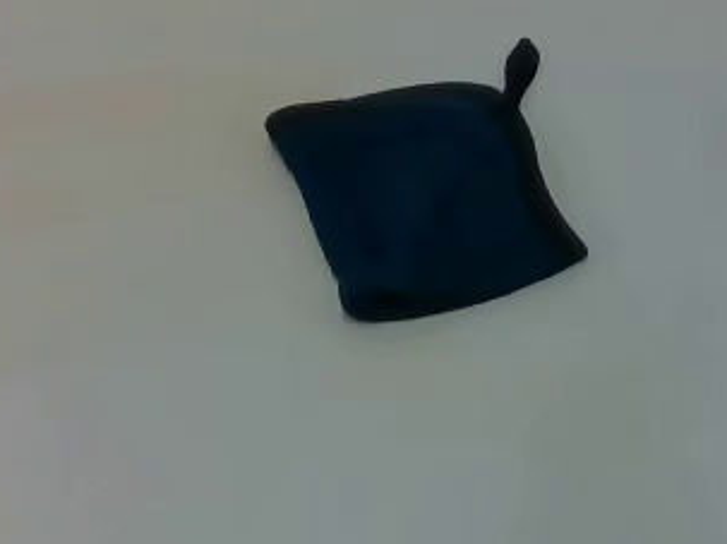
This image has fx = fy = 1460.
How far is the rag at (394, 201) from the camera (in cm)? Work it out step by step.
True span: about 10.1 cm
Endpoints: (311, 226), (537, 161)
Span in pixels = sqrt((537 - 311)^2 + (226 - 161)^2) = 235 px
Distance from the camera = focal length * true span / span in pixels = 1460 * 10.1 / 235 = 62.7 cm
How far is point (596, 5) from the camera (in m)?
0.685
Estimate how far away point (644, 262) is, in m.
0.603
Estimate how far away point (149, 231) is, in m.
0.613
